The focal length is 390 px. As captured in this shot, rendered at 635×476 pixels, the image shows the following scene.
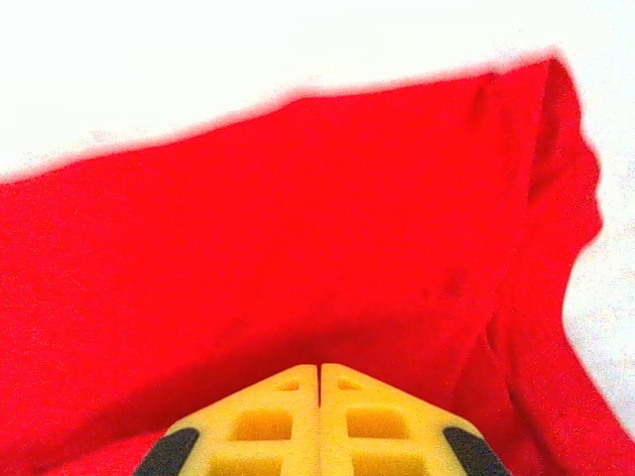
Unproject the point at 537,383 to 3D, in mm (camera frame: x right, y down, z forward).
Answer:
(101, 65, 173)

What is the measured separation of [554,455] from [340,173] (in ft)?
0.516

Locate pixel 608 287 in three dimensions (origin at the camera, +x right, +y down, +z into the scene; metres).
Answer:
(0.134, 0.022, 0.175)

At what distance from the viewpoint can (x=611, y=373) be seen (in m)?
0.183

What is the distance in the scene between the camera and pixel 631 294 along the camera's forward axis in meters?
0.176

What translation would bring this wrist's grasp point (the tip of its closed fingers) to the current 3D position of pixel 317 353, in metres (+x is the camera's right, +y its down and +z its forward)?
(0.001, 0.015, 0.078)

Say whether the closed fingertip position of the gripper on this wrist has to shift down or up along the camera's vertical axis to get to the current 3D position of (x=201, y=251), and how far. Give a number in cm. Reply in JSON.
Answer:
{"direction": "up", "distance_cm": 3.0}

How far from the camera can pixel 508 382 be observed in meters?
0.174

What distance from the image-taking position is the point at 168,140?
0.518 ft

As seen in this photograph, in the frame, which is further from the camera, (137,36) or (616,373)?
(616,373)

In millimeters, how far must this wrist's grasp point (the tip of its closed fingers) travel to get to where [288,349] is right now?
78

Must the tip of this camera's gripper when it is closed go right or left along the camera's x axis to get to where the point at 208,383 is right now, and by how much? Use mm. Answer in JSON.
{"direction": "left", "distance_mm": 47}

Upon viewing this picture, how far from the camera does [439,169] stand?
0.527 feet

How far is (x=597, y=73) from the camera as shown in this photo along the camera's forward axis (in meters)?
0.158

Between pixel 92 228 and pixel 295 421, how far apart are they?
0.132 m

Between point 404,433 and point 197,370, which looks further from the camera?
point 197,370

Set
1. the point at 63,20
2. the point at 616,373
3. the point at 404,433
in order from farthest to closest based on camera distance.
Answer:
the point at 616,373 → the point at 63,20 → the point at 404,433

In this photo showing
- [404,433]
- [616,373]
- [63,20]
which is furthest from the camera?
[616,373]

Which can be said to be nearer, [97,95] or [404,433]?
[404,433]

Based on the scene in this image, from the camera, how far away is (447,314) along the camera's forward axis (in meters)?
0.165

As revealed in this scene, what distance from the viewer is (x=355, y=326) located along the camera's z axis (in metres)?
0.168

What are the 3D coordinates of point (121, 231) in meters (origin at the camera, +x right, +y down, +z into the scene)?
(-0.079, -0.003, 0.160)

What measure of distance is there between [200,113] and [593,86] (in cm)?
16.1

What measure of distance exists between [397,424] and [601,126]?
16.1cm

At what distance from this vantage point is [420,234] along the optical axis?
0.537 feet

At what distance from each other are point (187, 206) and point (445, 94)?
115mm
